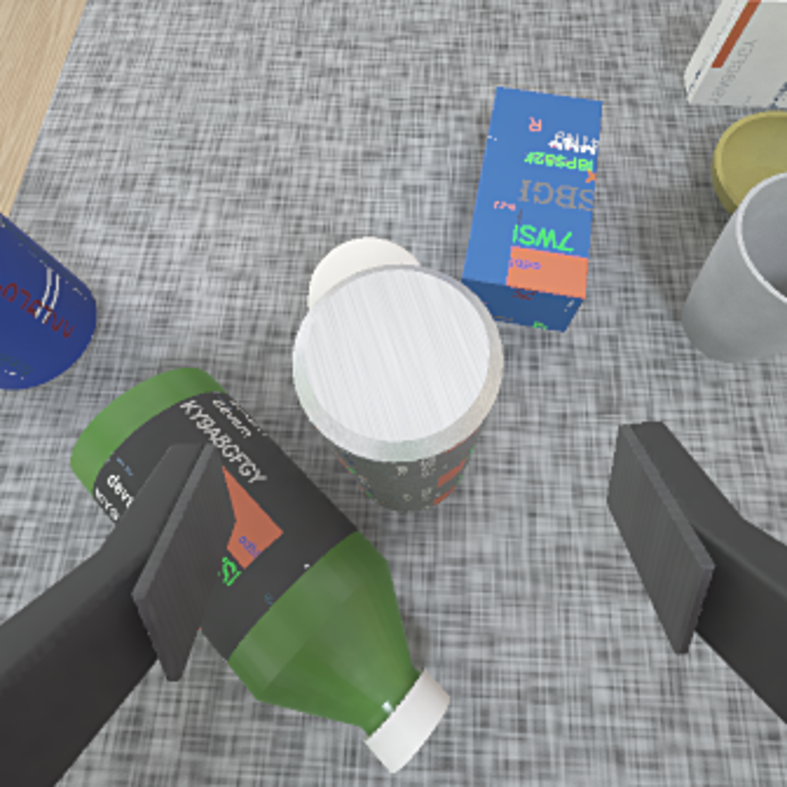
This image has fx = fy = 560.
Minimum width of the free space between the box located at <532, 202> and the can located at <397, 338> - 49 mm
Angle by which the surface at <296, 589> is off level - 11 deg
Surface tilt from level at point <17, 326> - 90 deg
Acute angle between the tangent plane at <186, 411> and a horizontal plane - 34 deg
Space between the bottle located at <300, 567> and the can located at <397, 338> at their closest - 12 mm
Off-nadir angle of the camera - 17 deg
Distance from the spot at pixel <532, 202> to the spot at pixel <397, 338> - 155 mm
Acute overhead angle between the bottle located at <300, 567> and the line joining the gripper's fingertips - 47 deg
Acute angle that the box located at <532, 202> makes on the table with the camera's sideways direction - 78 deg
